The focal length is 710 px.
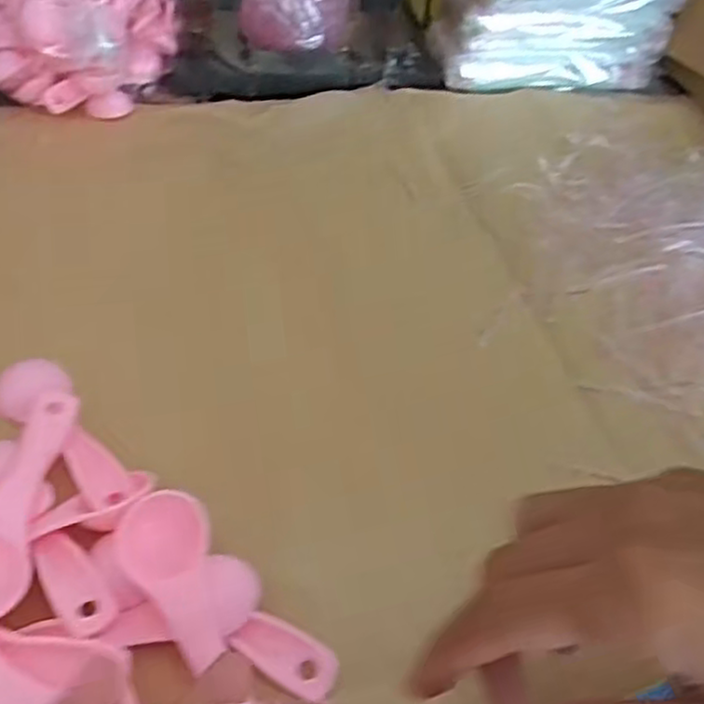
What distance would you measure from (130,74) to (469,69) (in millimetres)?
299

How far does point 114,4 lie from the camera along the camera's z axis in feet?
1.820

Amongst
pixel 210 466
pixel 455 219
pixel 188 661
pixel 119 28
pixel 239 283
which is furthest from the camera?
pixel 119 28

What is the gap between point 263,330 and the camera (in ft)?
1.353

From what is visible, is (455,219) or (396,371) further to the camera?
(455,219)

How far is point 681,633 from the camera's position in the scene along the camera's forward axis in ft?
0.581

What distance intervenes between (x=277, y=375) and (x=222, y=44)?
34.6 centimetres

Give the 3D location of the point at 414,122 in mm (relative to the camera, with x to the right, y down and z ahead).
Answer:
(51, -188, 576)

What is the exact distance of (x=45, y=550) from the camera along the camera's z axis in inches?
11.25

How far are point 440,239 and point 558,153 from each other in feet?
0.568

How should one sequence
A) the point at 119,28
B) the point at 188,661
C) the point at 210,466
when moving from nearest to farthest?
1. the point at 188,661
2. the point at 210,466
3. the point at 119,28

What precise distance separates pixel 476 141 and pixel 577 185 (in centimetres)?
9.0

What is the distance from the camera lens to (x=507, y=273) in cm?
44.8

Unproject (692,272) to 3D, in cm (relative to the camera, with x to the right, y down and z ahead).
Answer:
(21.2, -5.0, 45.1)

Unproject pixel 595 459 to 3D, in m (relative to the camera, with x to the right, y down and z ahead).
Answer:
(0.121, 0.053, 0.361)

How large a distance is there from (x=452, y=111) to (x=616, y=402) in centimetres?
31.4

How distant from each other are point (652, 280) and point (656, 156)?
0.179 m

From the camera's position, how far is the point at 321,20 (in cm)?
64.9

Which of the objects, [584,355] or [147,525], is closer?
[147,525]

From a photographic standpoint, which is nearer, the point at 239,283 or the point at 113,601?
the point at 113,601

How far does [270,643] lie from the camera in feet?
0.909

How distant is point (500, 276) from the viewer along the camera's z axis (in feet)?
1.462

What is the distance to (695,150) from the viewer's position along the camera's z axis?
0.595 m
